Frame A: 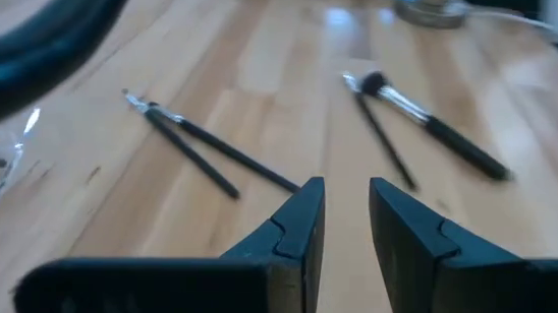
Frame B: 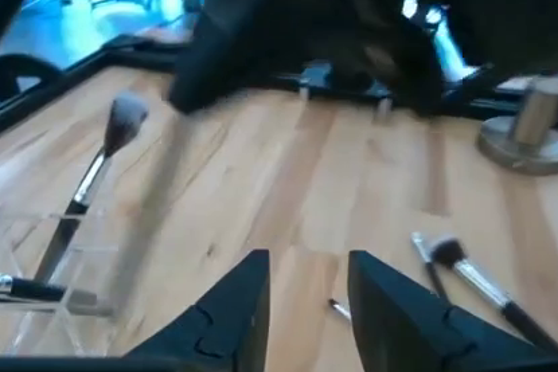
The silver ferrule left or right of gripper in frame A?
Right

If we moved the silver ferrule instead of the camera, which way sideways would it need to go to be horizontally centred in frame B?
Left

